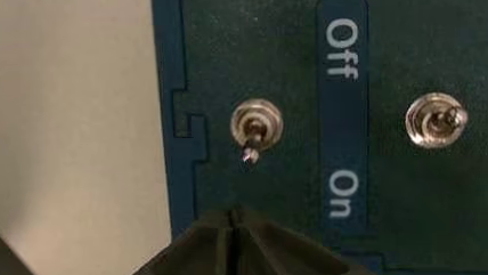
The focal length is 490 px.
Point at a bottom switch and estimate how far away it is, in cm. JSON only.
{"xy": [257, 126], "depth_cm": 16.3}
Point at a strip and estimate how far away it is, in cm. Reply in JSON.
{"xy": [344, 115], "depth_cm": 15.8}
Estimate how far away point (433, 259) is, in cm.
16.1
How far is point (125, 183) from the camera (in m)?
0.27
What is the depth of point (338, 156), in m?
0.16
